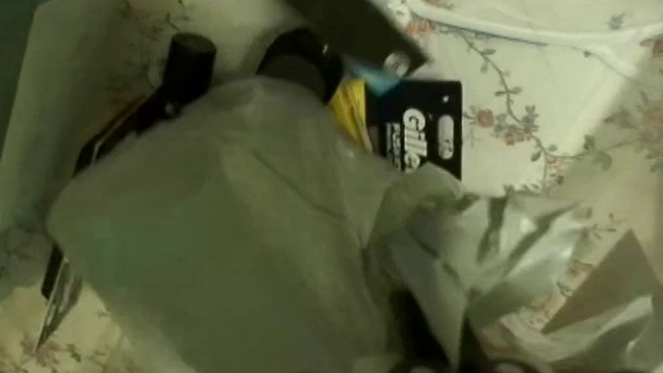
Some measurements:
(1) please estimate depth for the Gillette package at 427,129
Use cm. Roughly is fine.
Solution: about 56 centimetres
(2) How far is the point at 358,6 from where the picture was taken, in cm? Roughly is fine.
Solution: about 53 centimetres
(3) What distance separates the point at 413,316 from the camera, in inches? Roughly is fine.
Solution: about 6 inches
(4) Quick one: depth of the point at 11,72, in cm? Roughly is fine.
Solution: about 36 centimetres
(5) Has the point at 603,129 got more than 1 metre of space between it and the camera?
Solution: no
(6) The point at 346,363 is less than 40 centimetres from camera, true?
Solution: yes
